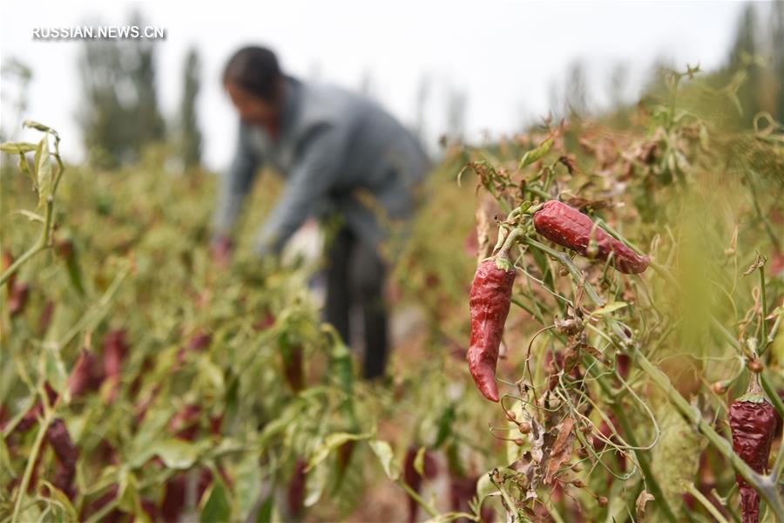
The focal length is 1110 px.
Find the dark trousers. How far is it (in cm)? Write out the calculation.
Pixel: (358, 297)
Opposite edges: (342, 229), (375, 376)
Apparent span = √((375 - 342)² + (376 - 229)²) = 151 px
Real span ≈ 53.0 cm
Distance from the camera = focal length · real span / apparent span = 1110 · 53.0 / 151 = 389.6 cm
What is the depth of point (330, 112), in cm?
344.0
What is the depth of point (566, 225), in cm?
148.2
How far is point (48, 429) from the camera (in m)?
1.841
